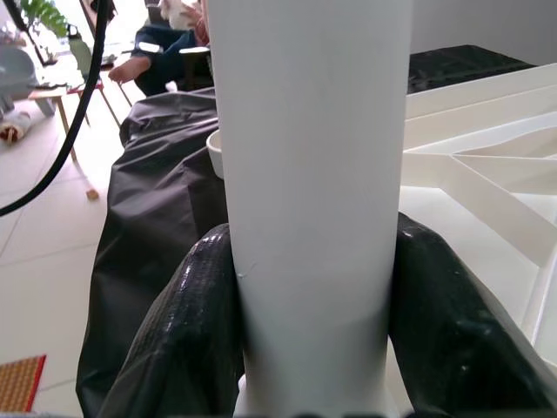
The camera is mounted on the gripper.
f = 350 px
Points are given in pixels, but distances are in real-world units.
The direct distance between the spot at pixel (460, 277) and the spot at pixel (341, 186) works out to 2.7 centimetres.
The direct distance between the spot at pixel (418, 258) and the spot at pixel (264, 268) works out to 2.9 centimetres.
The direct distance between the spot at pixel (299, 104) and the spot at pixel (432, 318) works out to 4.3 centimetres.
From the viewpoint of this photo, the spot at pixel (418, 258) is 6.7 centimetres away.
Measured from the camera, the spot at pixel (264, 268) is 6.6 centimetres away.
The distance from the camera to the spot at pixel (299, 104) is 5.7 centimetres.
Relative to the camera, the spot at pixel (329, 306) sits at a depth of 6.7 centimetres.
